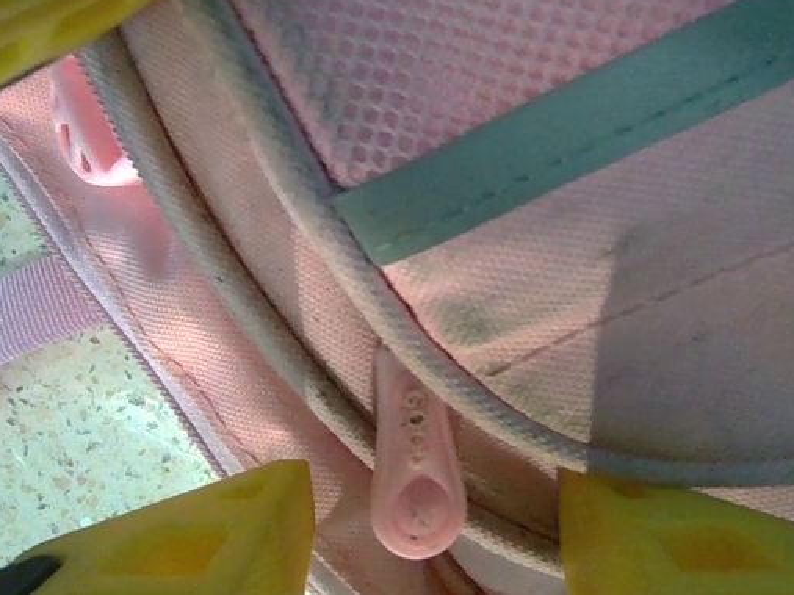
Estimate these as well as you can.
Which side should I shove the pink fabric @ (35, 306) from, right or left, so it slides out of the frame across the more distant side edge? left
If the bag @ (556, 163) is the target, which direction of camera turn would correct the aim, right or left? right
